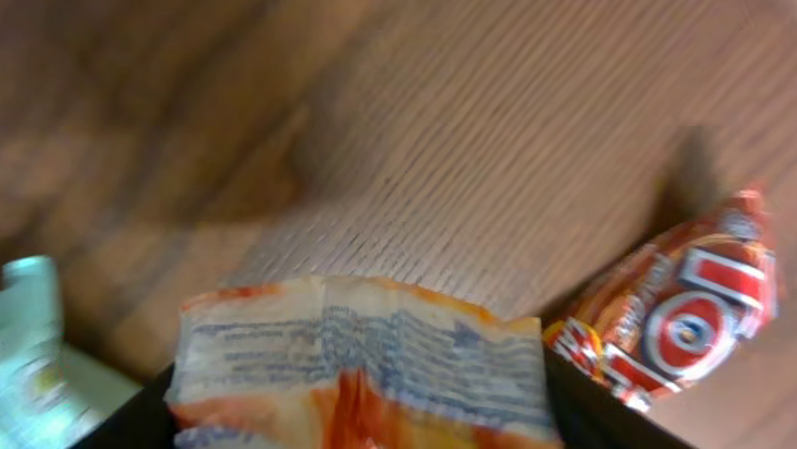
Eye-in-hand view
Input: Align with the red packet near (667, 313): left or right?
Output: right
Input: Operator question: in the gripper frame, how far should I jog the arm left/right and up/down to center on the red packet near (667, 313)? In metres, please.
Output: right 0.116 metres and down 0.040 metres
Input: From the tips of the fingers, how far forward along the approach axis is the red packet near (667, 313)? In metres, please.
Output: roughly 0.073 metres
